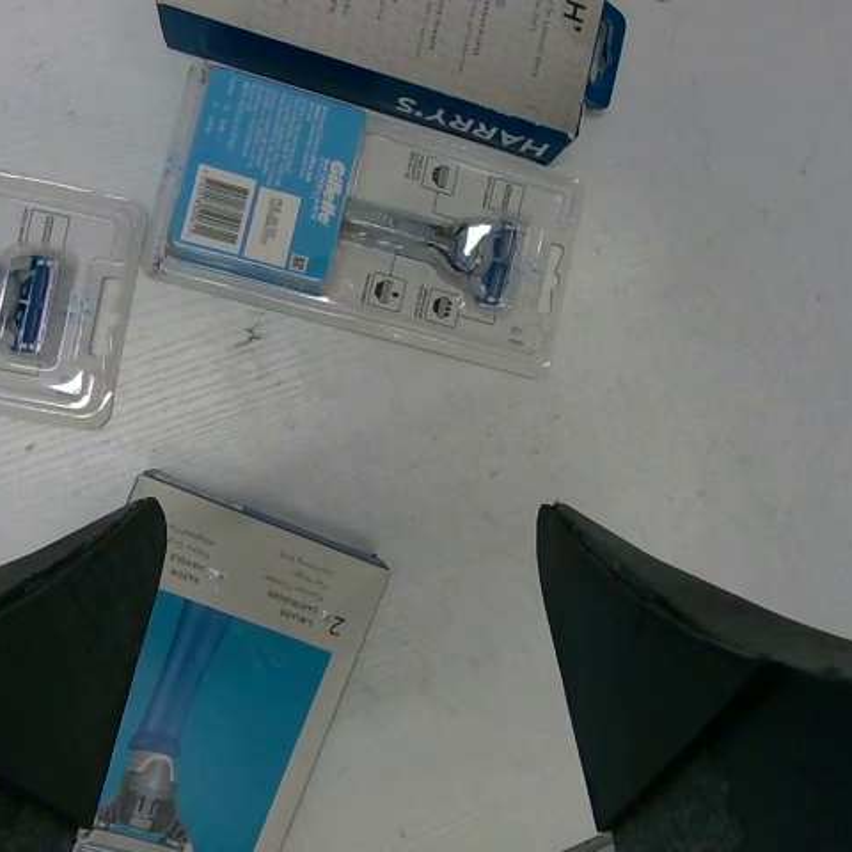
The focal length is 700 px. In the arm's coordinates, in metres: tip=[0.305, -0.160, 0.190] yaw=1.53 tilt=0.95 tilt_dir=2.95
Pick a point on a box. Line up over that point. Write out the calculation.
Box: at (492, 71)
Where the gripper would land: (295, 489)
Error right in the picture ≈ 0.082 m
Error up in the picture ≈ 0.185 m
Picture right, in the arm's axes = (cos(yaw), sin(yaw)) = (cos(1.53), sin(1.53)) = (0.041, 0.999)
Picture up, in the arm's axes = (-sin(yaw), cos(yaw)) = (-0.999, 0.041)
Move = error right × picture right + error up × picture up = 0.082 × (0.041, 0.999) + 0.185 × (-0.999, 0.041) = (-0.181, 0.090) m
New position = tip + move = (0.305, -0.160) + (-0.181, 0.090) = (0.124, -0.070) m
Distance to move = √((-0.181)² + 0.090²) = 0.202 m
Lined up to begin with (within 0.02 m)? 0.202 ≥ 0.02, so no
